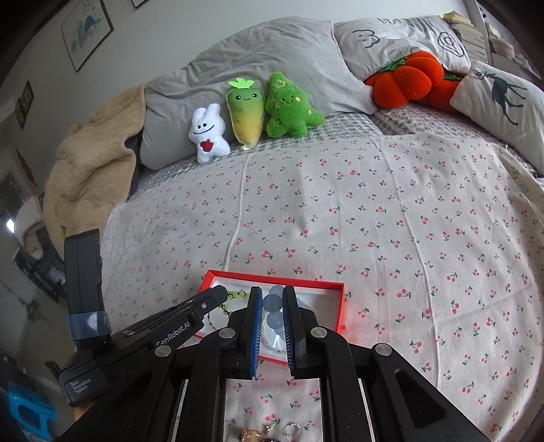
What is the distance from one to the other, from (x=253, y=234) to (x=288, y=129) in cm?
35.1

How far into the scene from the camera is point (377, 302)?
23.2 cm

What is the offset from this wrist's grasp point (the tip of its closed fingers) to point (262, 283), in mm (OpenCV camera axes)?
(-14, 18, 126)

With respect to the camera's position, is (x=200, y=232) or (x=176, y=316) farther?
(x=200, y=232)

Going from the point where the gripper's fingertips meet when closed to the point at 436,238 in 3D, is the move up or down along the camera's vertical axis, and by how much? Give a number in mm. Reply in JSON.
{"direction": "up", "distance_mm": 38}

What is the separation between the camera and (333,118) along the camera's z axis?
1.917ft

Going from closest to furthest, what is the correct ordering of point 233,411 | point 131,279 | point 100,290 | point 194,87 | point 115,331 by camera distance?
point 100,290
point 233,411
point 115,331
point 131,279
point 194,87

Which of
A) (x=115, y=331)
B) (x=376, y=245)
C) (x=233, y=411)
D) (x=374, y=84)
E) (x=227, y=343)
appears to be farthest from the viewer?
(x=374, y=84)

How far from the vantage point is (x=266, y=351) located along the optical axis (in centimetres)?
19.5

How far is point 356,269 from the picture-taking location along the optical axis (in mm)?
264

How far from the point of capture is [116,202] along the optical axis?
0.676 m

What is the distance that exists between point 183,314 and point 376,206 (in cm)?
32.5

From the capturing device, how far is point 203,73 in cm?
59.2

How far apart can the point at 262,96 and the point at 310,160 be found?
30.8 cm

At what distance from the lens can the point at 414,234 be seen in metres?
0.269

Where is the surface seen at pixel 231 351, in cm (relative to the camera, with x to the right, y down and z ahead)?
(-1.6, 4.3, 7.1)

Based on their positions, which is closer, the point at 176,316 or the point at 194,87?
the point at 176,316

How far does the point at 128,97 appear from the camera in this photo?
0.703 metres

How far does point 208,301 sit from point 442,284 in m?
0.283

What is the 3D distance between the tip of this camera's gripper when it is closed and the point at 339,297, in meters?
0.113

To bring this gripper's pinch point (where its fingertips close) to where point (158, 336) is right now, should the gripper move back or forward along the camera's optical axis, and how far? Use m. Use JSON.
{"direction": "back", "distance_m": 0.028}

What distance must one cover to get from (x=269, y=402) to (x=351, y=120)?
2.330 ft

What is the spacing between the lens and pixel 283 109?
49.0 cm

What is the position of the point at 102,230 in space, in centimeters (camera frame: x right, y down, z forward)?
(-66.6, -3.4, 61.8)

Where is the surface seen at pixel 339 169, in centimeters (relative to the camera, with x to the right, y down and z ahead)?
(12.5, -13.2, 36.8)

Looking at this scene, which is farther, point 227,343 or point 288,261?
point 288,261

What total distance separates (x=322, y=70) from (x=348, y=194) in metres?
0.475
